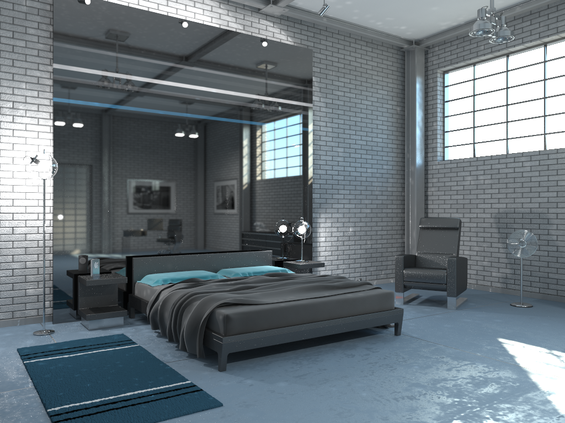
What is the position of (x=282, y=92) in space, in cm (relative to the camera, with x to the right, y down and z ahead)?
(0, -163, 670)

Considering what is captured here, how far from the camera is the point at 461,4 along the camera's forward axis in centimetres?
664

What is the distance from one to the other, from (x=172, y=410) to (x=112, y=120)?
3588 millimetres

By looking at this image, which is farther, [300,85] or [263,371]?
[300,85]

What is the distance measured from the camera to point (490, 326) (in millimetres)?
4996

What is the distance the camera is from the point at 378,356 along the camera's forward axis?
3967 mm

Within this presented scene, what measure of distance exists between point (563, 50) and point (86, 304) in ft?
22.2

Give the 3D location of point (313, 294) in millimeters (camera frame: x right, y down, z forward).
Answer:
(273, 745, 4358)

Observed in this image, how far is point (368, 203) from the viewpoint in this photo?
7.81 meters

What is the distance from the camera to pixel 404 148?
27.2 feet

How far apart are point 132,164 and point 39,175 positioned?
3.63 ft

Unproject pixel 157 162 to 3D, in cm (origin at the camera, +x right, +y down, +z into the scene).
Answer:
(-146, -58, 571)

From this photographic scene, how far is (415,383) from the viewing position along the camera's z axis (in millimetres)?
3355

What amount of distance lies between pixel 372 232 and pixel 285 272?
9.58ft

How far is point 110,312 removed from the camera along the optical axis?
4.92 metres

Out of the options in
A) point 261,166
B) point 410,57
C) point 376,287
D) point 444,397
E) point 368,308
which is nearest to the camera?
point 444,397

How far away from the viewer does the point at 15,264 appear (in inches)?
198

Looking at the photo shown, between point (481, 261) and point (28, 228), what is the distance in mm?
6083

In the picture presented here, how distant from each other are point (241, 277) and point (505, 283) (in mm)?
4133

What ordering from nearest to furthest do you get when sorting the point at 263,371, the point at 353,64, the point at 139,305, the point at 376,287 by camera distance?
the point at 263,371 < the point at 376,287 < the point at 139,305 < the point at 353,64

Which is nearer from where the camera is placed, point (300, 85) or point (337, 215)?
point (300, 85)

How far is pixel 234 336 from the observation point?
3603mm

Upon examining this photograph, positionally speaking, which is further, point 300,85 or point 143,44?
point 300,85
